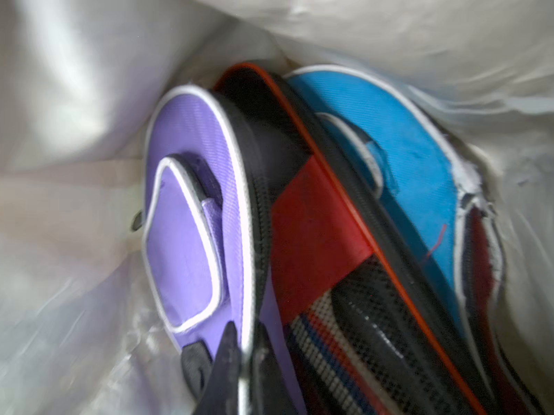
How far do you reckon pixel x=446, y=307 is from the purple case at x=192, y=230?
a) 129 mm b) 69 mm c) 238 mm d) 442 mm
a
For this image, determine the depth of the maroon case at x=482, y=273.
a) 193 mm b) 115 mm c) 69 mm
b
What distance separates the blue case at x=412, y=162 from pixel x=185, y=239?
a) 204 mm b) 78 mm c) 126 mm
c
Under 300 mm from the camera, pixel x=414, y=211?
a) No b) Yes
b
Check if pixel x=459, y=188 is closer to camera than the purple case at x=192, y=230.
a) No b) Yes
b
